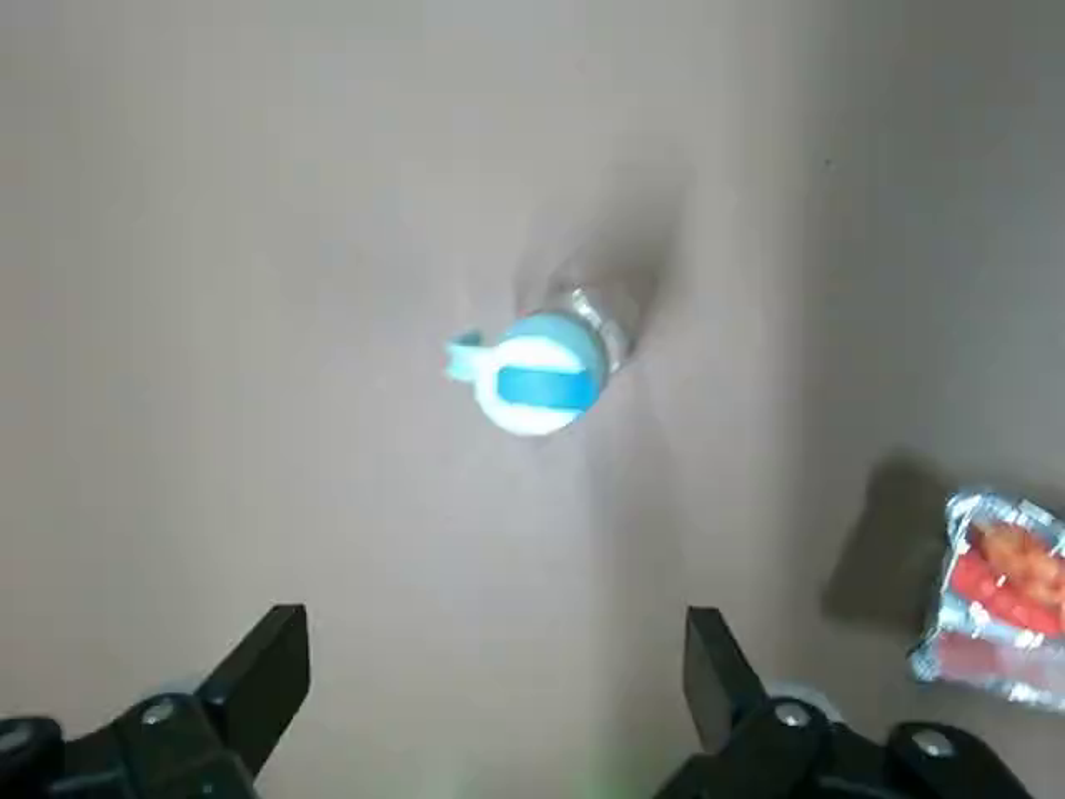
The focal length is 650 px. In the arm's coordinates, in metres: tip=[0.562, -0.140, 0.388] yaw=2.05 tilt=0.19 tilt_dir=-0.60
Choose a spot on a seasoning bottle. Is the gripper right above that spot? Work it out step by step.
Seasoning bottle: pixel (548, 365)
Spot straight below the gripper: (613, 369)
Error right in the image: about -0.021 m
Error up in the image: about 0.032 m
Image right, in the arm's axes = (cos(yaw), sin(yaw)) = (cos(2.05), sin(2.05)) = (-0.461, 0.887)
Image up, in the arm's axes = (-sin(yaw), cos(yaw)) = (-0.887, -0.461)
Move = error right * image right + error up * image up = -0.021 * (-0.461, 0.887) + 0.032 * (-0.887, -0.461) = (-0.019, -0.033) m
New position = tip + move = (0.562, -0.140) + (-0.019, -0.033) = (0.543, -0.173) m
Distance to move = sqrt((-0.019)^2 + (-0.033)^2) = 0.038 m
Lined up (within 0.02 m)? 0.038 >= 0.02, so no
